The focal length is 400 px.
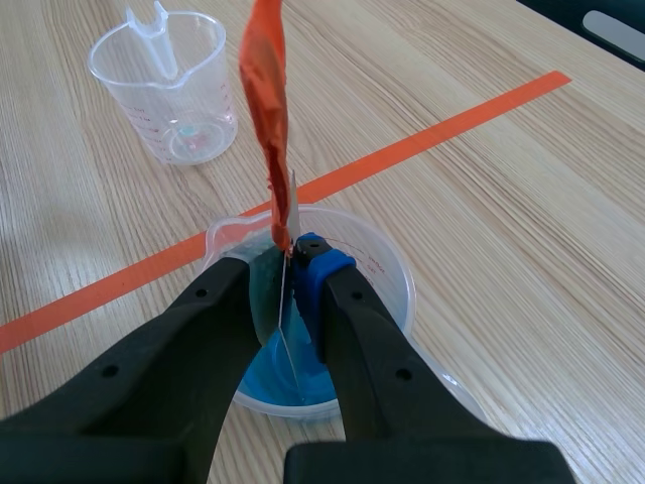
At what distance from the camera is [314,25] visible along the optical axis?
43.2 centimetres

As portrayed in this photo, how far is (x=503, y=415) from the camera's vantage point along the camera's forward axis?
218mm

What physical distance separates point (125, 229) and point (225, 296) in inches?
9.68

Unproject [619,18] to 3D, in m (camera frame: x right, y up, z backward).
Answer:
(0.339, 0.259, -0.455)

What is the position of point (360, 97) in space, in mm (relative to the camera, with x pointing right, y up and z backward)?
(29, 132, -364)

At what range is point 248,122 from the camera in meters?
0.353

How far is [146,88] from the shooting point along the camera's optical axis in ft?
0.842

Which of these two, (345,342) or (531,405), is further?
(531,405)

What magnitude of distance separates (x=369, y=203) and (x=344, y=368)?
22.2cm

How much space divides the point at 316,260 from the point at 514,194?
0.800 ft

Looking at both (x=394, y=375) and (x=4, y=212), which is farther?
(x=4, y=212)

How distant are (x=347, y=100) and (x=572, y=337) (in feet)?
0.858

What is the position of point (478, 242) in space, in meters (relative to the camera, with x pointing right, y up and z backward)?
(0.105, -0.002, -0.276)

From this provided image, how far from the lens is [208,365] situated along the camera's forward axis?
0.281 feet

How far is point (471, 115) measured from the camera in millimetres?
344

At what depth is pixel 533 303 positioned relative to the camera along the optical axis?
0.251 meters

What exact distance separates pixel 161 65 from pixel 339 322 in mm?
297

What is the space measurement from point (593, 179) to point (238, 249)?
0.302 meters

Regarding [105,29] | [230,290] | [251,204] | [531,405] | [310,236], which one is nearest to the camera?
[230,290]

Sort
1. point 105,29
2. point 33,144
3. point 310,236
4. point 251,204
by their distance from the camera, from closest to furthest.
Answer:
1. point 310,236
2. point 251,204
3. point 33,144
4. point 105,29

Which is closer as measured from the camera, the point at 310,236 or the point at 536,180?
the point at 310,236

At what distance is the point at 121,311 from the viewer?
26.2cm

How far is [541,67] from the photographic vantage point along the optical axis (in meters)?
0.374
